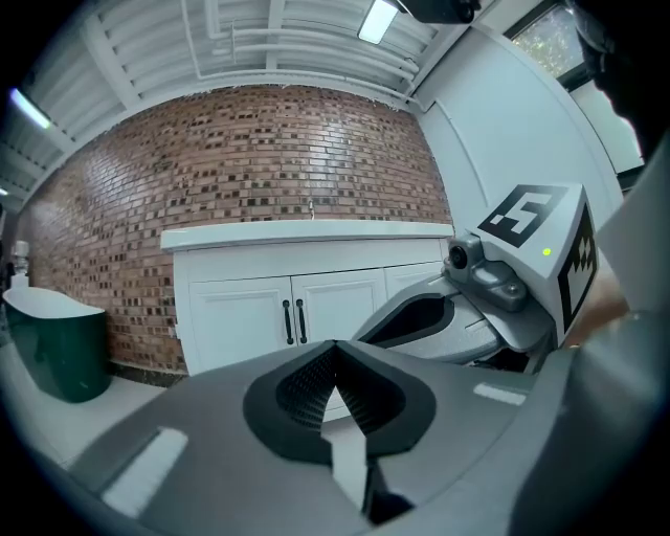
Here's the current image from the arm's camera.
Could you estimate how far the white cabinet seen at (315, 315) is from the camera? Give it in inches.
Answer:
From the lens, the white cabinet seen at (315, 315) is about 16.8 inches away.
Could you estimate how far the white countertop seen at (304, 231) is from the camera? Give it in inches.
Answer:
From the lens, the white countertop seen at (304, 231) is about 15.7 inches away.
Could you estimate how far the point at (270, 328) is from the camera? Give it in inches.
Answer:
From the lens, the point at (270, 328) is about 15.4 inches away.
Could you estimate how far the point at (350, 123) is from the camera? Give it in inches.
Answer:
From the lens, the point at (350, 123) is about 43.0 inches away.
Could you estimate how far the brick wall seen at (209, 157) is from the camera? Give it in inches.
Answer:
From the lens, the brick wall seen at (209, 157) is about 30.1 inches away.
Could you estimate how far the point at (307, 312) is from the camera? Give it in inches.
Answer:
From the lens, the point at (307, 312) is about 16.6 inches away.
